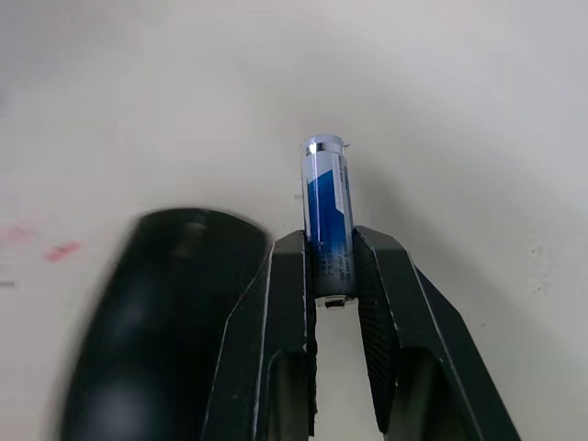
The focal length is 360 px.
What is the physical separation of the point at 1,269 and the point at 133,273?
59 mm

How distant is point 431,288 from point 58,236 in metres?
0.150

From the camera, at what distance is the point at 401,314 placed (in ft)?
0.205

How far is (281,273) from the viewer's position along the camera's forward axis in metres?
0.073

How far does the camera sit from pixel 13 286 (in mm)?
142

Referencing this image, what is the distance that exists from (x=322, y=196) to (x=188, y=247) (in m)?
0.070

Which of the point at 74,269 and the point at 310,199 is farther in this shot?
the point at 74,269

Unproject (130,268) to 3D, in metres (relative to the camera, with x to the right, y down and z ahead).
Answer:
(-0.063, 0.020, 0.138)

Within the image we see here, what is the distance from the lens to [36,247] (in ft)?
0.486

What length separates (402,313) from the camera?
0.205 ft

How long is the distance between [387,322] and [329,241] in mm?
30

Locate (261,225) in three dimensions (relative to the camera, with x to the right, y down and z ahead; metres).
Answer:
(-0.015, 0.004, 0.158)

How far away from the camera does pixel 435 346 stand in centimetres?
5.9

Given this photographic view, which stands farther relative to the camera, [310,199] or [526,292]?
[526,292]

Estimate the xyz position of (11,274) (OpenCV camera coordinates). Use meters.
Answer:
(-0.115, 0.023, 0.144)

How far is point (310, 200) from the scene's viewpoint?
0.319 feet

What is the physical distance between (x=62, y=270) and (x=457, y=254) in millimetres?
168

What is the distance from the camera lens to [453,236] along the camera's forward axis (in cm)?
16.2

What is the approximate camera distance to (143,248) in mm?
142

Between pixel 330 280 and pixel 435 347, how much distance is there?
0.030 m
